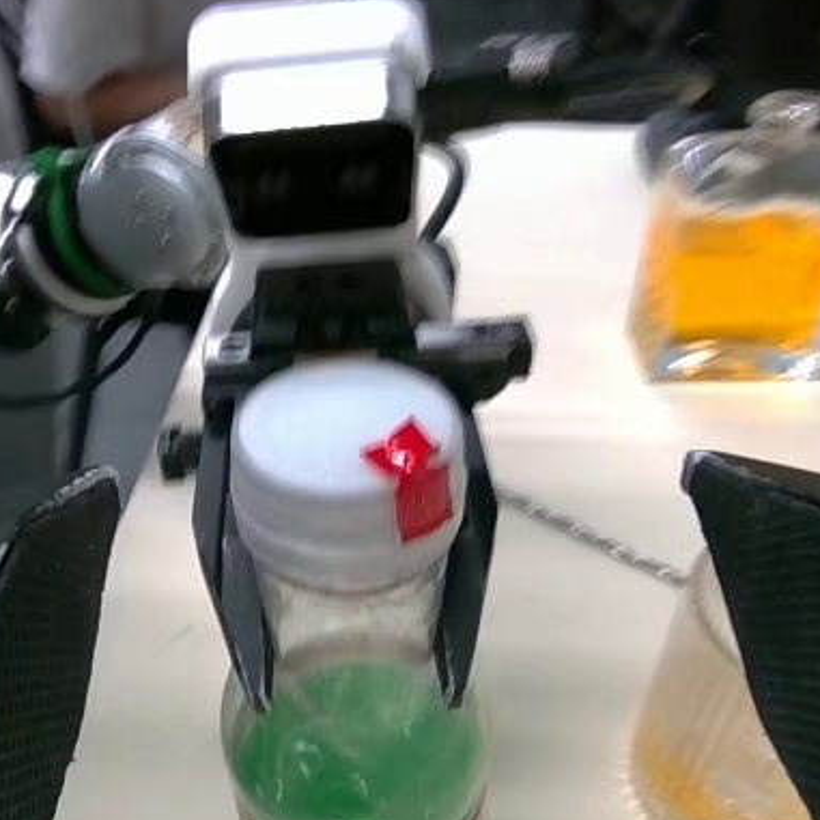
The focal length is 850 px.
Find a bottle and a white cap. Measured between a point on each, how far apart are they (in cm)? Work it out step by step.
Bottle: at (762, 207), depth ≈ 39.8 cm
White cap: at (321, 519), depth ≈ 12.2 cm
Offset across the image ≈ 24.1 cm
Depth offset = 39.8 − 12.2 = 27.6 cm
Straight-line distance = √(offset across the image² + depth offset²) = √(24.1² + 27.6²) = 36.6 cm
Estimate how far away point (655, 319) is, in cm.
44.7
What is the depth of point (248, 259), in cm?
21.0
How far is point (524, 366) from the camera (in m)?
0.214
